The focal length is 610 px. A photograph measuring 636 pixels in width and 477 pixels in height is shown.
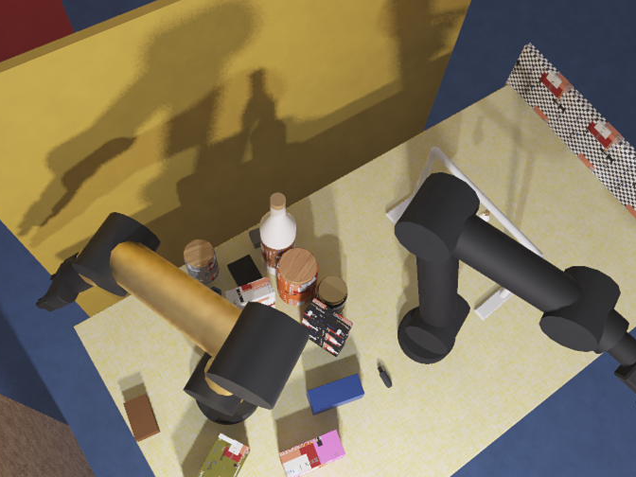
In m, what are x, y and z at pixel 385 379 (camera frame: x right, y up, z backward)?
(0.148, -0.308, -1.326)

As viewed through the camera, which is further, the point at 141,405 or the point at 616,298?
the point at 141,405

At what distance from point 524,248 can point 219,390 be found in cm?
57.0

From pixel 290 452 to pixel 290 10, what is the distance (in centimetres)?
91.1

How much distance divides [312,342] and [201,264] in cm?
30.1

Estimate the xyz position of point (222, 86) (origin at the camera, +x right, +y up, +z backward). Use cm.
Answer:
(-21.3, 34.1, -138.1)

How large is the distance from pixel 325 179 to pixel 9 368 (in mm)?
1176

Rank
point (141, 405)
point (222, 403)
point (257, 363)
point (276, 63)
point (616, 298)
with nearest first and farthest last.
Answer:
point (257, 363), point (616, 298), point (222, 403), point (141, 405), point (276, 63)

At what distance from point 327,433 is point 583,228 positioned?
843 mm

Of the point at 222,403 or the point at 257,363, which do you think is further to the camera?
the point at 222,403

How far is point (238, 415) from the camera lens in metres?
1.259

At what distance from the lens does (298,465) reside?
3.886 feet

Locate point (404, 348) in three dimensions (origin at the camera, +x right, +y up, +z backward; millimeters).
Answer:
(193, -245, -1346)

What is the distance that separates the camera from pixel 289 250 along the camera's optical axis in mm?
1302

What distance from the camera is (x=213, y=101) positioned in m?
1.406

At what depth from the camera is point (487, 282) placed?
1.452 m

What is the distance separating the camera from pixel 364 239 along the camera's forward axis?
1.482m

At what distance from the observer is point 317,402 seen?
1.264m

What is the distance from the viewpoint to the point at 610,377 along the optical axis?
6.742ft

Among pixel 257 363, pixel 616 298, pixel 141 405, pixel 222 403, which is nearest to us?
pixel 257 363

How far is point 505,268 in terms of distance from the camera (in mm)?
942

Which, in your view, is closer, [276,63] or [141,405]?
[141,405]

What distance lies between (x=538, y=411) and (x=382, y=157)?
3.447 ft
